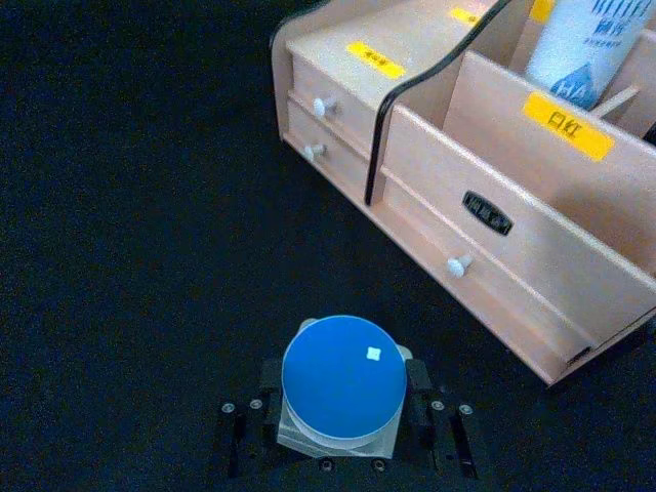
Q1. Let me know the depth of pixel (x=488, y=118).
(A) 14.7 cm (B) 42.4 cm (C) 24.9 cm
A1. C

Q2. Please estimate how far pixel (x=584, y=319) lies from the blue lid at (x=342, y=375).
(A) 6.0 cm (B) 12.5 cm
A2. B

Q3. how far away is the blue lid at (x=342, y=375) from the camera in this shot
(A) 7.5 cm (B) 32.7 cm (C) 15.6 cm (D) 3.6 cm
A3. C

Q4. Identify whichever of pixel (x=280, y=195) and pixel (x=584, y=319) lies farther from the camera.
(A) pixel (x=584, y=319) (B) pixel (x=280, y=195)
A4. B

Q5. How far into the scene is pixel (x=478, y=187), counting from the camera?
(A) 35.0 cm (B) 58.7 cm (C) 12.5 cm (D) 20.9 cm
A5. D

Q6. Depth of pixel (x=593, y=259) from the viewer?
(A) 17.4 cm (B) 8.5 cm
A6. A

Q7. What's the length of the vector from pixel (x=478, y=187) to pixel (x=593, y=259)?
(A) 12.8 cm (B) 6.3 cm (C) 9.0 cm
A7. B

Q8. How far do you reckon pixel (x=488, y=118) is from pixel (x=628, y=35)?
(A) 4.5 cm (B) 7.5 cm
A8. B

